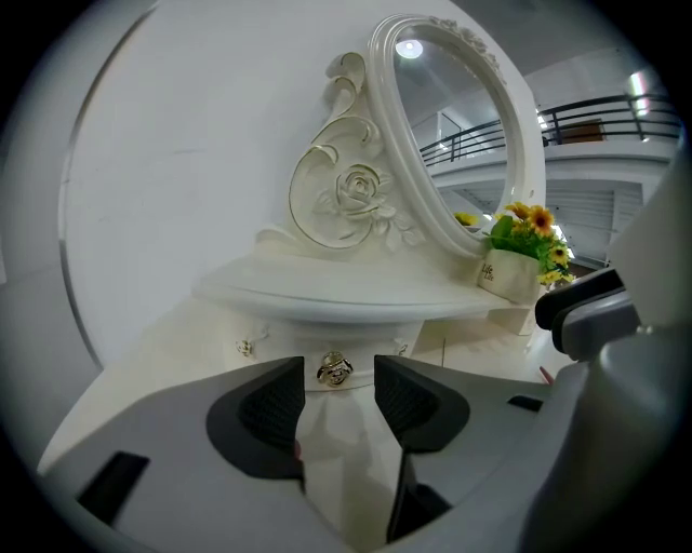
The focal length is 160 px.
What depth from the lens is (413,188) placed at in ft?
0.675

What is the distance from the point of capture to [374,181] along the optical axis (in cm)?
18.3

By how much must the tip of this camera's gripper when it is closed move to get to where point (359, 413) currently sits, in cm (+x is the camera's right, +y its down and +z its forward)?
(0.5, 6.2, 0.2)

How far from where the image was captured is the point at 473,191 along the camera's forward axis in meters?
2.948

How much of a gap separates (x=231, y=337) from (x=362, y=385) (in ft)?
0.385

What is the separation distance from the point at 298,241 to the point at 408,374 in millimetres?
177

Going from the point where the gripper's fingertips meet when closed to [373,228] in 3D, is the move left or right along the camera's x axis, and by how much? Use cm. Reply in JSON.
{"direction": "right", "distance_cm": 3.3}

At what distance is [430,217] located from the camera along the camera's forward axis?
0.746ft

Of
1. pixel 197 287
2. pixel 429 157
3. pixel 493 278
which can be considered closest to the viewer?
pixel 197 287

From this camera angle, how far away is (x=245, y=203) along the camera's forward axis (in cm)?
22.2

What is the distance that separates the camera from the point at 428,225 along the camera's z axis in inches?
9.32

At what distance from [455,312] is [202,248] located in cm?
38.6

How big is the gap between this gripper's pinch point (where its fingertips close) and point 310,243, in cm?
13.9

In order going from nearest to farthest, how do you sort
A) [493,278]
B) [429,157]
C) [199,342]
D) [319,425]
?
[319,425] < [199,342] < [493,278] < [429,157]

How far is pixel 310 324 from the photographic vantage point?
91mm

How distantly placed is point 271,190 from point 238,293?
0.194 metres

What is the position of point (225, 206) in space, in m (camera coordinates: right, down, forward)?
(-0.200, -0.118, 0.228)

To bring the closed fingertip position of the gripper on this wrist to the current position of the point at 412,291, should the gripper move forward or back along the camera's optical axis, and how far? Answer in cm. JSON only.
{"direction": "forward", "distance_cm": 3.4}

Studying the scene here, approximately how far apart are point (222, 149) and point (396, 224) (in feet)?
1.065

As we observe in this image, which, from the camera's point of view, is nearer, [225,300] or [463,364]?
[225,300]

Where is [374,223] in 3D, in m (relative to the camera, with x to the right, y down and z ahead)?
(0.043, -0.074, 0.217)

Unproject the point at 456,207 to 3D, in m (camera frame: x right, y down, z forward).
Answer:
(2.800, -1.703, 3.381)

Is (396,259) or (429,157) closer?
(396,259)

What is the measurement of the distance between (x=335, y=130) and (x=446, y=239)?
0.778 feet

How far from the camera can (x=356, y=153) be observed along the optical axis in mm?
185

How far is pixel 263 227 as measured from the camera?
18.2 centimetres
